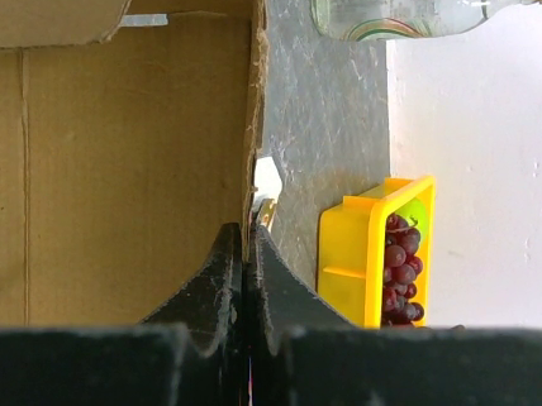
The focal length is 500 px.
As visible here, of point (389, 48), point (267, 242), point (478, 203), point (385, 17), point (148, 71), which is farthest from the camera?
point (478, 203)

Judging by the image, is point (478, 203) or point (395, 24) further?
point (478, 203)

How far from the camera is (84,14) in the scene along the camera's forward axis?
91 millimetres

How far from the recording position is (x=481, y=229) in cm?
69.1

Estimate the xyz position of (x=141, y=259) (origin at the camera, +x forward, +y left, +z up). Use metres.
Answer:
(0.164, 0.043, -0.019)

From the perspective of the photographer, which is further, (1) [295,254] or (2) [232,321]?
(1) [295,254]

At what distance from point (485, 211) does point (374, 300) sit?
0.332 metres

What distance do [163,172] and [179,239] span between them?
0.023 meters

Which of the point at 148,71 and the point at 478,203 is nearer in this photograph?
the point at 148,71

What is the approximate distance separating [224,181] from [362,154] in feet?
1.359

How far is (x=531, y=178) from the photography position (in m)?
0.630

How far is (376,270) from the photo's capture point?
0.418 meters

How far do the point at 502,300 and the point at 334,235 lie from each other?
0.410 metres

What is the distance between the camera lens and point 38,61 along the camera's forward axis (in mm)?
151

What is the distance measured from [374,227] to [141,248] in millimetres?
279

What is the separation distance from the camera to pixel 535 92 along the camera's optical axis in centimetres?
58.0

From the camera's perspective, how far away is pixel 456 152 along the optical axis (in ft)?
2.145

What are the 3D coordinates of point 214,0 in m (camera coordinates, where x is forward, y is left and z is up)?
(0.139, 0.016, 0.058)

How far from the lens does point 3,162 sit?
0.150 metres

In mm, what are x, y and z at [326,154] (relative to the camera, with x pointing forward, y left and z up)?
(453, -50, 44)

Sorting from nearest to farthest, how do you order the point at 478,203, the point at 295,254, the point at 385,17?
the point at 385,17 < the point at 295,254 < the point at 478,203

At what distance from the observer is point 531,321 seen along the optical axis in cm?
72.4

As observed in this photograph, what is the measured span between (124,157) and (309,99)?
0.883ft
